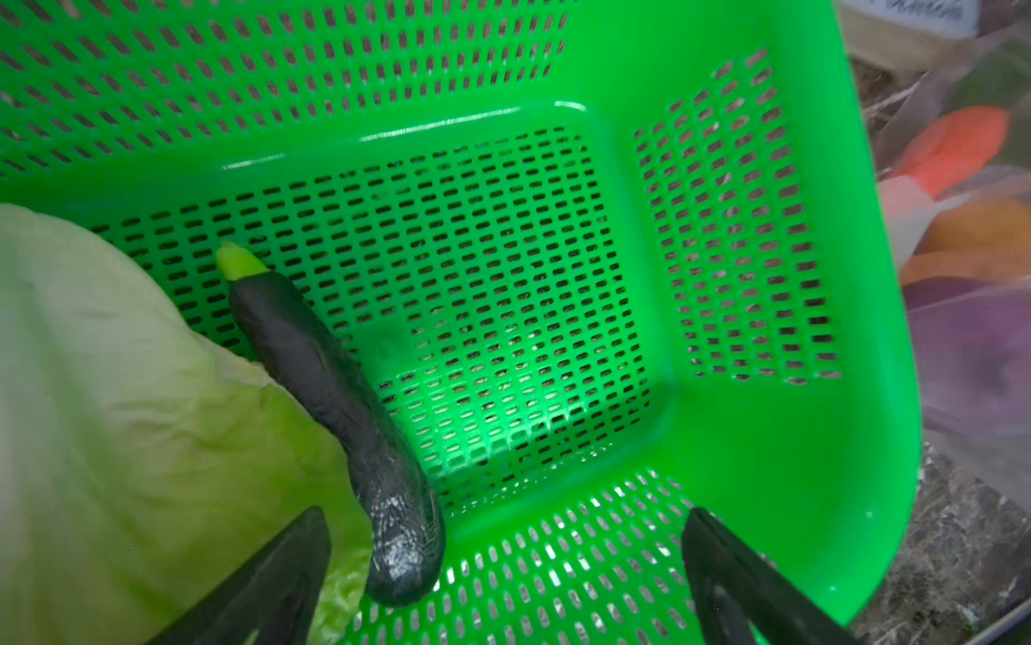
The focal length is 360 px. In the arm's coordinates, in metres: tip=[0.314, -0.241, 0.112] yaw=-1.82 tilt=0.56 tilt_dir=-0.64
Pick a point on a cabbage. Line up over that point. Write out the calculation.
Cabbage: at (162, 458)
Spot straight below the gripper: (454, 435)
Gap right in the image ≈ -0.092 m
Gap up in the image ≈ 0.015 m, after correcting for the viewing angle (in raw pixels, the point is below the landing spot)
Image right, in the arm's axes = (cos(yaw), sin(yaw)) = (cos(-1.82), sin(-1.82)) = (-0.247, -0.969)
Image up, in the arm's axes = (-sin(yaw), cos(yaw)) = (0.969, -0.247)
Move = gap right * image right + gap up * image up = -0.092 * (-0.247, -0.969) + 0.015 * (0.969, -0.247) = (0.037, 0.085) m
Goal = tip + move = (0.314, -0.241) + (0.037, 0.085) = (0.351, -0.156) m
Distance to move = sqrt(0.037^2 + 0.085^2) = 0.093 m
Lined up to begin with (within 0.02 m)? 0.093 >= 0.02, so no
